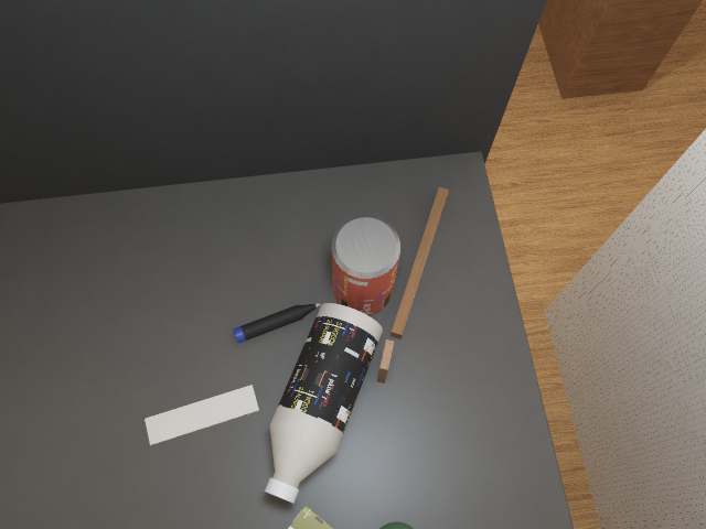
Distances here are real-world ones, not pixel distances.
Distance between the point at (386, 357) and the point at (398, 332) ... 62 millimeters
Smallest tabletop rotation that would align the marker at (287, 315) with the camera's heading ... 66°
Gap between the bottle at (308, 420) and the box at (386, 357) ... 7 millimeters
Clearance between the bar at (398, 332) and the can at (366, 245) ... 13 millimeters
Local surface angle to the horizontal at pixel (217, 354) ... 0°
